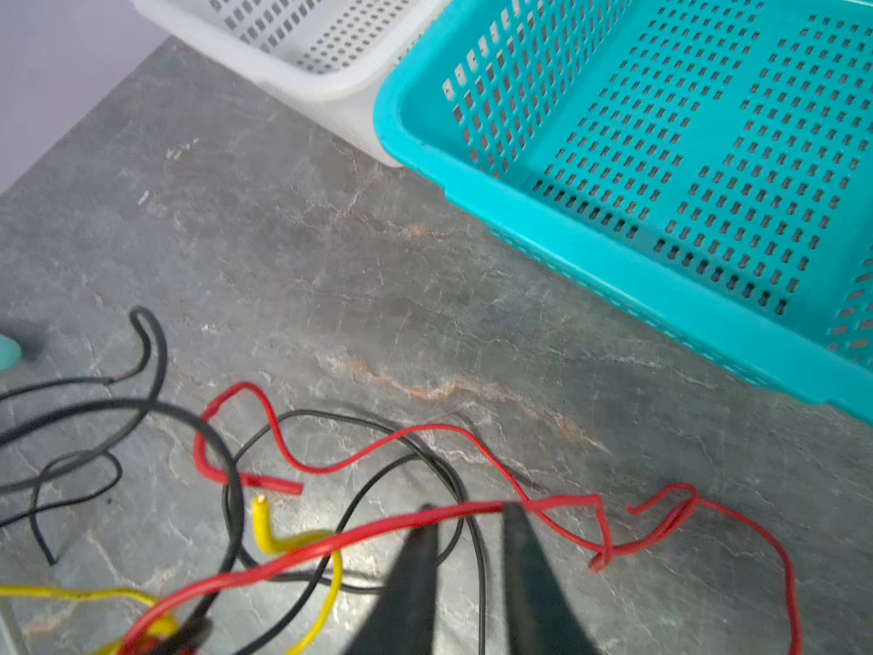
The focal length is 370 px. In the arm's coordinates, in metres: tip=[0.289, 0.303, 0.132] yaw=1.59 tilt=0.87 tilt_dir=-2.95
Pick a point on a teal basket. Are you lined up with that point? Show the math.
Teal basket: pixel (734, 160)
Spot straight below the gripper: (508, 496)
Gap right in the image ≈ 0.158 m
Gap up in the image ≈ 0.189 m
Image right, in the arm's axes = (cos(yaw), sin(yaw)) = (cos(1.59), sin(1.59)) = (-0.019, 1.000)
Image up, in the arm's axes = (-sin(yaw), cos(yaw)) = (-1.000, -0.019)
Move = gap right × image right + gap up × image up = 0.158 × (-0.019, 1.000) + 0.189 × (-1.000, -0.019) = (-0.192, 0.154) m
Target = tip + move = (0.289, 0.303) + (-0.192, 0.154) = (0.097, 0.457) m
Length of the move = √((-0.192)² + 0.154²) = 0.246 m
Lined up (within 0.02 m)? 0.246 ≥ 0.02, so no
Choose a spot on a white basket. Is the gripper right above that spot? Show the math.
White basket: pixel (320, 51)
Spot straight below the gripper: (508, 496)
Gap right in the image ≈ -0.164 m
Gap up in the image ≈ 0.365 m
Image right, in the arm's axes = (cos(yaw), sin(yaw)) = (cos(1.59), sin(1.59)) = (-0.019, 1.000)
Image up, in the arm's axes = (-sin(yaw), cos(yaw)) = (-1.000, -0.019)
Move = gap right × image right + gap up × image up = -0.164 × (-0.019, 1.000) + 0.365 × (-1.000, -0.019) = (-0.362, -0.171) m
Target = tip + move = (0.289, 0.303) + (-0.362, -0.171) = (-0.073, 0.132) m
Length of the move = √((-0.362)² + (-0.171)²) = 0.400 m
Lined up (within 0.02 m)? 0.400 ≥ 0.02, so no
